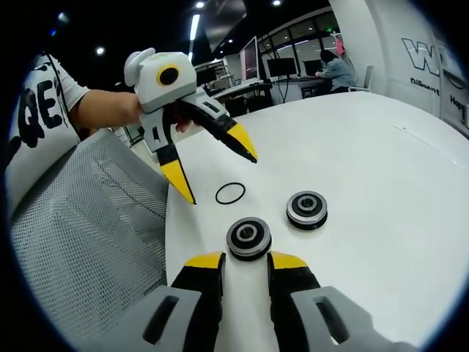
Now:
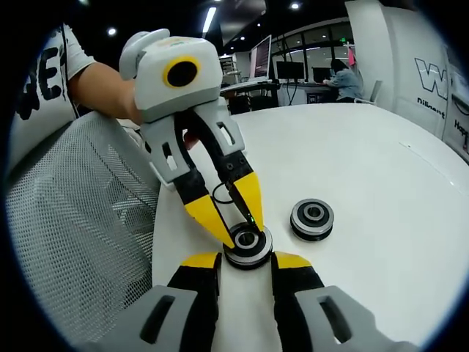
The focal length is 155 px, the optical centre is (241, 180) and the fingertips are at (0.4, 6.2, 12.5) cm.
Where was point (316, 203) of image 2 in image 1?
[309, 194]
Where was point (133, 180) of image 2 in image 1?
[141, 192]
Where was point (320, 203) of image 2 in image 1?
[313, 194]
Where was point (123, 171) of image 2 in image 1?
[130, 185]
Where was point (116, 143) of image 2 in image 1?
[121, 159]
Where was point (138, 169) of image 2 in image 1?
[145, 182]
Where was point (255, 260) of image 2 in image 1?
[255, 251]
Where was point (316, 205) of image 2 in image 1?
[309, 197]
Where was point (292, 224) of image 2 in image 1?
[288, 215]
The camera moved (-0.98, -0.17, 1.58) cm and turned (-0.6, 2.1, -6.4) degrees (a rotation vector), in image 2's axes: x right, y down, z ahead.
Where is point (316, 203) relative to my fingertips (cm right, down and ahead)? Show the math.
Match in image 1: (309, 194)
Lens distortion: too large to triangulate
Depth ≈ 13.7 cm
Right of the camera ≈ 7.2 cm
Down from the camera ≈ 2.3 cm
Offset = (right, down, depth) - fingertips = (7.2, 2.3, 13.7) - (0.4, 6.2, 12.5) = (6.8, -3.9, 1.2) cm
Between the fingers? no
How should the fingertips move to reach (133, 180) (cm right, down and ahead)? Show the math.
Match in image 1: (141, 192)
Lens distortion: too large to triangulate
Depth ≈ 20.7 cm
Right of the camera ≈ -17.6 cm
Down from the camera ≈ 0.1 cm
Offset = (right, down, depth) - fingertips = (-17.6, 0.1, 20.7) - (0.4, 6.2, 12.5) = (-18.0, -6.1, 8.2) cm
Between the fingers? no
